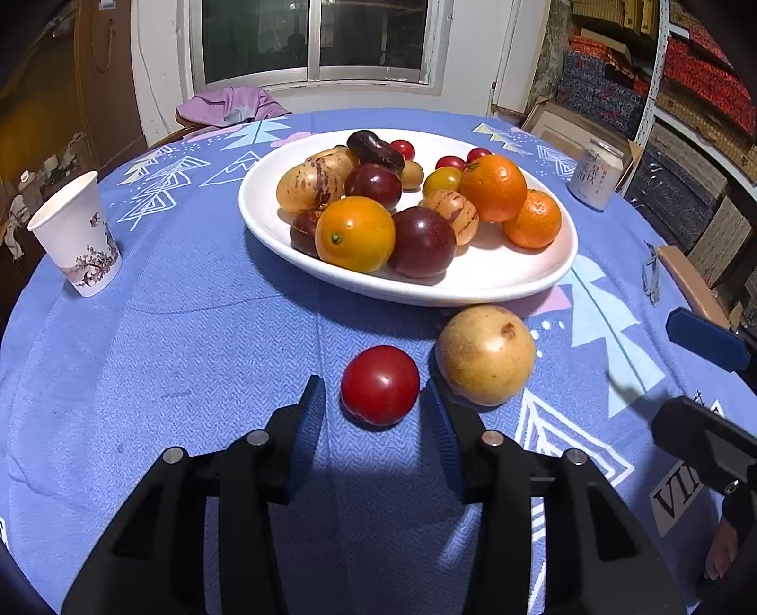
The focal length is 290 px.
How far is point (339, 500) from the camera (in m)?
0.097
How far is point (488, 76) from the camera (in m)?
1.003
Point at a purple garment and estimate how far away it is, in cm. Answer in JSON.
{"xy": [230, 105], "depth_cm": 70.8}
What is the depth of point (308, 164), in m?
0.168
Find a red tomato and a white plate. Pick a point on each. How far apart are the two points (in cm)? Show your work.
Red tomato: pixel (382, 379), depth ≈ 10.4 cm
White plate: pixel (492, 270), depth ≈ 17.6 cm
Offset in the image plane ≈ 9.0 cm
Depth offset = 17.6 − 10.4 = 7.2 cm
Total distance = √(offset in the image plane² + depth offset²) = √(9.0² + 7.2²) = 11.5 cm
